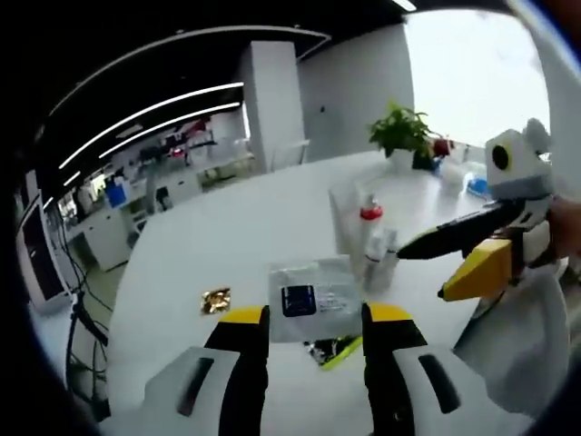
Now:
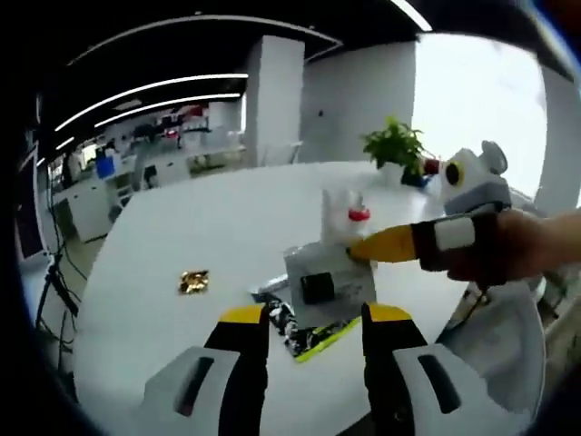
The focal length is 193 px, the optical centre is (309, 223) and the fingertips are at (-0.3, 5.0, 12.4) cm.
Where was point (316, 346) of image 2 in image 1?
[341, 352]
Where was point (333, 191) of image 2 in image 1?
[342, 193]
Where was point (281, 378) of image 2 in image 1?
[306, 384]
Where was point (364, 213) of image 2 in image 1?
[376, 210]
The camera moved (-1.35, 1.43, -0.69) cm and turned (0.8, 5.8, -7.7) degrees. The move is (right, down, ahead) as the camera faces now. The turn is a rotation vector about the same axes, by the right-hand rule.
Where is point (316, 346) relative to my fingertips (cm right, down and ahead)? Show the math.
Match in image 1: (341, 352)
Lens distortion: too large to triangulate
Depth ≈ 23.3 cm
Right of the camera ≈ 1.0 cm
Down from the camera ≈ 17.5 cm
From the fingertips = (right, down, depth) − fingertips = (1.0, 17.5, 23.3) − (-0.3, 5.0, 12.4) = (1.3, 12.5, 10.9) cm
Between the fingers? no
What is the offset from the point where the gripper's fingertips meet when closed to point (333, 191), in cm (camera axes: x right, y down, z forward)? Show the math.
Match in image 1: (342, 193)
Lens distortion: small
With the camera's turn undone = (342, 193) rotated by (-0.8, -5.8, 7.7) degrees = (326, 199)
Disparity in y = 199 − 191 = 8 px, too small to triangulate
Depth ≈ 27.5 cm
Right of the camera ≈ 3.5 cm
Down from the camera ≈ -4.7 cm
From the fingertips = (right, down, depth) − fingertips = (3.5, -4.7, 27.5) − (-0.3, 5.0, 12.4) = (3.8, -9.7, 15.1) cm
Between the fingers? no
